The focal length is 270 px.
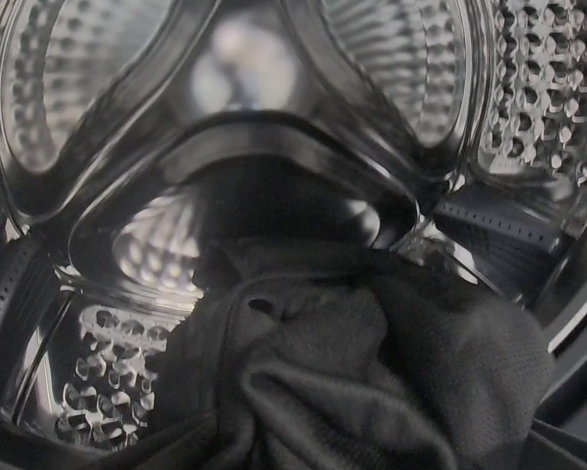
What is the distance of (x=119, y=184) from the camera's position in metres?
0.224

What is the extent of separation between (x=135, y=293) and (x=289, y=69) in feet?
0.881

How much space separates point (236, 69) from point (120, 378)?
265mm

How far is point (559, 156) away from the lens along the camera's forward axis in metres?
0.165

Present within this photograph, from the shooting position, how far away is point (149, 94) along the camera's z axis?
0.188m

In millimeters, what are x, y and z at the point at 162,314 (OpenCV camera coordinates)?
(-154, 86, 295)

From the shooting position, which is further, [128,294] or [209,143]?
[128,294]

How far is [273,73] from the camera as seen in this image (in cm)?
20.3

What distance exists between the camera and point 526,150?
0.652ft

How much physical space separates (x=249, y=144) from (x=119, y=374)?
22.5 centimetres

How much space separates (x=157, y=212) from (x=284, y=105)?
0.486 feet

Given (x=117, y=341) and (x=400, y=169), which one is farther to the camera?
(x=400, y=169)

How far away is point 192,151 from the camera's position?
0.728 feet

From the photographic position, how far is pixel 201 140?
8.59 inches

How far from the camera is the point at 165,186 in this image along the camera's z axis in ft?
0.776

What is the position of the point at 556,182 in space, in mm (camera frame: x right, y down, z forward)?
(229, -59, 168)

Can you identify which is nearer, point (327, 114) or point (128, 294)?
point (327, 114)
